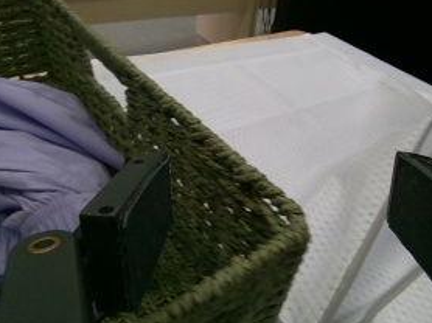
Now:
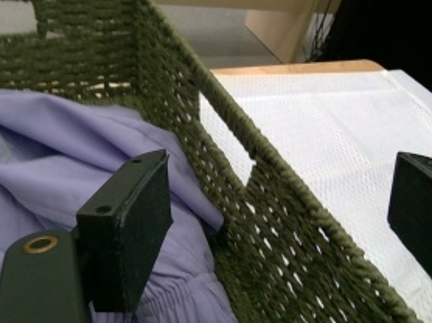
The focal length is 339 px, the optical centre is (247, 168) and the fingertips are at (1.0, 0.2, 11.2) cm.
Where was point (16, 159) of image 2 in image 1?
out of view
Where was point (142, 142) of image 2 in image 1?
[33, 98]
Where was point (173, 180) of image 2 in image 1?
[70, 130]
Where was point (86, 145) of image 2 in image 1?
out of view
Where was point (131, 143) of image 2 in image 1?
[21, 100]
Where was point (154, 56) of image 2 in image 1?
[53, 33]
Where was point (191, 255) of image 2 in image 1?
[77, 179]
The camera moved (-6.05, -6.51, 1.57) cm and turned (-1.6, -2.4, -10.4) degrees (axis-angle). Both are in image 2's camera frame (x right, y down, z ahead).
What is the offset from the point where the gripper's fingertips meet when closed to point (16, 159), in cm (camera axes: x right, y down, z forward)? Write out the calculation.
Same point in image 1: out of view, so can't triangulate
Estimated depth ≈ 19.8 cm
Right of the camera = (x - centre x) · depth / focal length = (16 - 247) · 19.8 / 339 = -13.5 cm
Down from the camera = (y - centre y) · depth / focal length = (159 - 168) · 19.8 / 339 = -0.5 cm
Offset = (right, down, depth) - fingertips = (-13.5, -0.5, 19.8) - (1.0, 0.2, 11.2) = (-14.5, -0.7, 8.6) cm
Between the fingers? no
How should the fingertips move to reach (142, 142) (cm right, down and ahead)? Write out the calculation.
Same point in image 1: (33, 98)
Lens distortion: small
Corrected for the turn = (33, 98) rotated by (1.6, 2.4, 10.4) degrees = (67, 54)
Parallax in y = 54 - 142 = -88 px
Pixels from centre = 54 - 168 = -114 px
Depth = (focal length · move down - pixels from centre · move ahead) / parallax = (339 · (-6.51) - (-114) · 1.57) / (-88) = (-2206.89 - (-178.98)) / (-88) = -2027.91 / (-88) = 23.0 cm
Right of the camera = (x - centre x) · depth / focal length = (142 - 247) · 23.0 / 339 = -7.1 cm
Down from the camera = (y - centre y) · depth / focal length = (142 - 168) · 23.0 / 339 = -1.8 cm
Offset = (right, down, depth) - fingertips = (-7.1, -1.8, 23.0) - (1.0, 0.2, 11.2) = (-8.1, -2.0, 11.8) cm
Between the fingers? no
